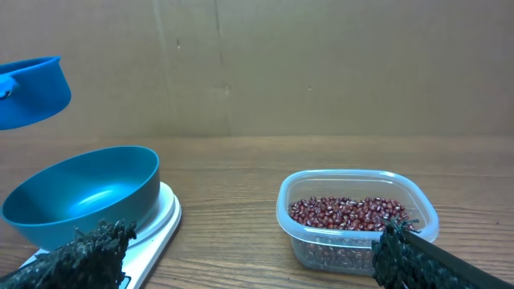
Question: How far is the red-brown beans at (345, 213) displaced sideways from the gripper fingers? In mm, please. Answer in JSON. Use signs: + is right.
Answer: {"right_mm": 104}

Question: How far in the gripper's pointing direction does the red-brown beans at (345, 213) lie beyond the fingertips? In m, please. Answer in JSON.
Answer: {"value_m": 0.170}

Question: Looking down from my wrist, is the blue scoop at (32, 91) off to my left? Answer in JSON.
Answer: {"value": true}

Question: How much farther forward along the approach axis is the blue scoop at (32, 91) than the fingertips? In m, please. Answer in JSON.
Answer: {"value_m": 0.152}

